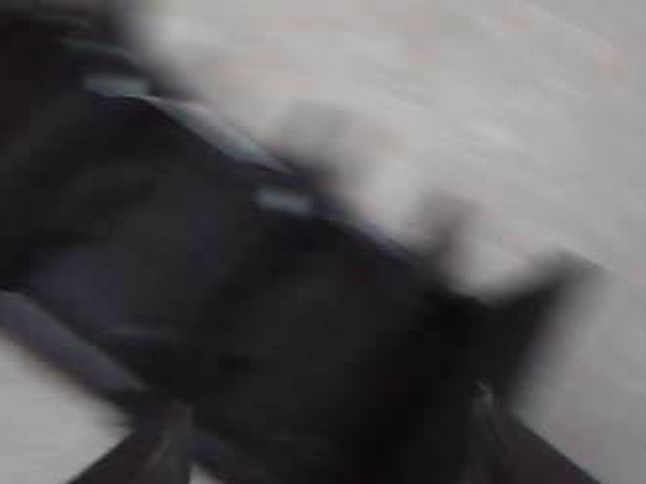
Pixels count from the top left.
* **the rack at (x=178, y=262) left/right of gripper:** left
* **end effector to the rack at (x=178, y=262) axial:** 203 millimeters
